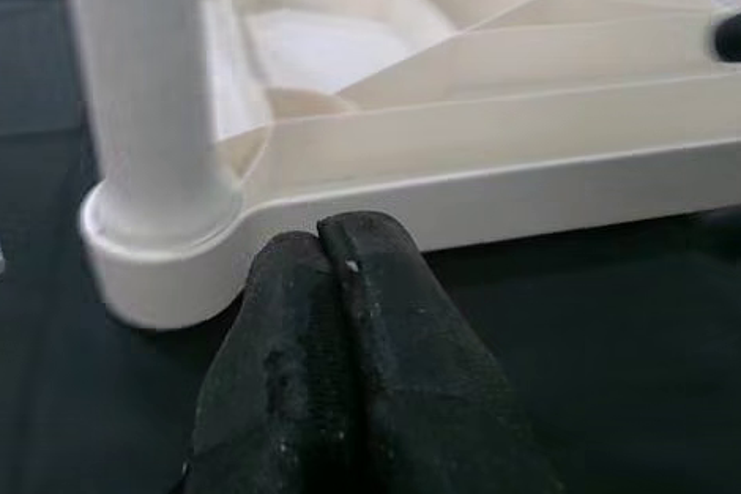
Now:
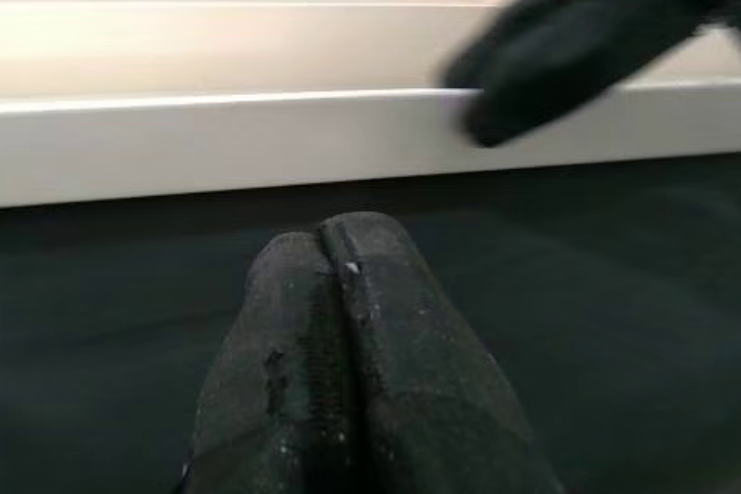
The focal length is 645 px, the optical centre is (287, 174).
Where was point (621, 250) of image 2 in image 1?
out of view
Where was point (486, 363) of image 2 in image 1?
on the gripper
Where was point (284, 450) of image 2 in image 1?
on the gripper
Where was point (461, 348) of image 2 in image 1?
on the gripper
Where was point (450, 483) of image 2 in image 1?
on the gripper
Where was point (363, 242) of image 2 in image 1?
on the gripper
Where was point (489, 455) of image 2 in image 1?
on the gripper
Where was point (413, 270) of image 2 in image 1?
on the gripper
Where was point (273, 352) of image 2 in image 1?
on the gripper
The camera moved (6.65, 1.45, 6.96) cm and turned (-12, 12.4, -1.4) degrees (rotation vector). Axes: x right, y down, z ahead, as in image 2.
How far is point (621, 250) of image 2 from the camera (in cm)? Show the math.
Same point in image 1: out of view, so can't triangulate
Depth by eye ≈ 20.8 cm
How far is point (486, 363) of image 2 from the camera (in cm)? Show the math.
Same point in image 1: it moves with the camera, so can't triangulate
Depth by eye ≈ 6.6 cm
